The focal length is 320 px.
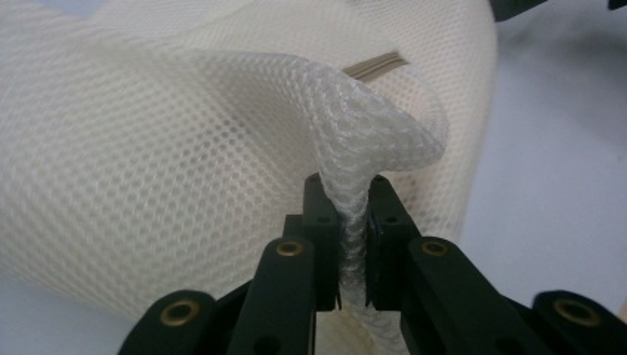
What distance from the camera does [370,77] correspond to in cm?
18.1

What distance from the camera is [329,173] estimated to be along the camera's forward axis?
9.2cm

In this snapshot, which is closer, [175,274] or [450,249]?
[450,249]

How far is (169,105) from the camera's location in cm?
13.6

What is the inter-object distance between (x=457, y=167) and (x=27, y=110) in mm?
190

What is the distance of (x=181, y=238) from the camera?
0.117 metres

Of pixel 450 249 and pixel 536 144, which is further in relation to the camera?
pixel 536 144

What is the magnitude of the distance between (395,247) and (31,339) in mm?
169

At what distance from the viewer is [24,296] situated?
150 millimetres

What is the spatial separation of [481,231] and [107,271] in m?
0.181

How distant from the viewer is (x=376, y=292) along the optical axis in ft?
0.259

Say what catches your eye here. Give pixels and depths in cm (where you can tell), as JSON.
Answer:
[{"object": "mesh", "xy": [354, 222]}, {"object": "cloth", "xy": [185, 163], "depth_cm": 12.7}]

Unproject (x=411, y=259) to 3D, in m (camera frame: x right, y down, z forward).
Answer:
(0.021, 0.018, 0.069)

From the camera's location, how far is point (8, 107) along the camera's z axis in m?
0.127

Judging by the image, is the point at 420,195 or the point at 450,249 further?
the point at 420,195

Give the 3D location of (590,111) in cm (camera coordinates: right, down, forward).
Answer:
(19.8, -4.7, 22.7)

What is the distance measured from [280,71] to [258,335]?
0.077 meters

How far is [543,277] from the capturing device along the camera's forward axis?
0.171m
